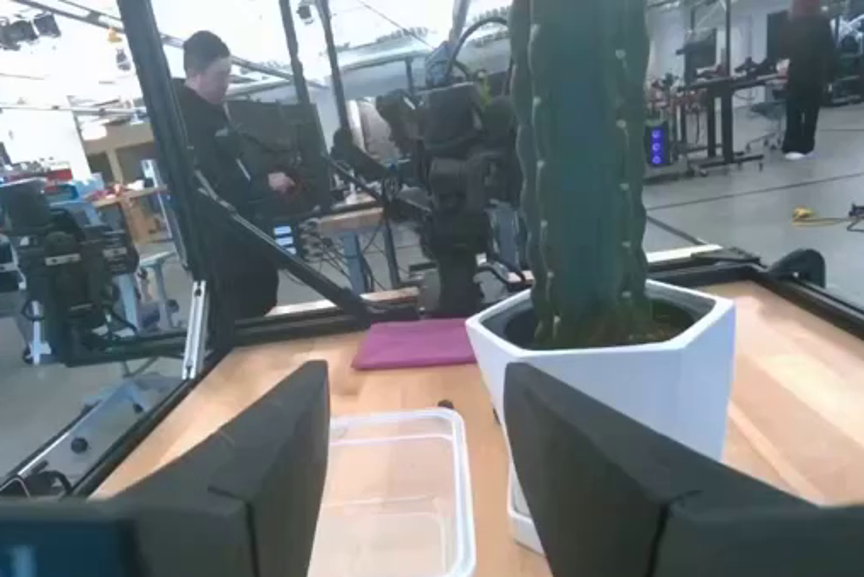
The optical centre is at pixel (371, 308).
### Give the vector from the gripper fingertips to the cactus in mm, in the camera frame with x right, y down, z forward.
(86, -138, 144)

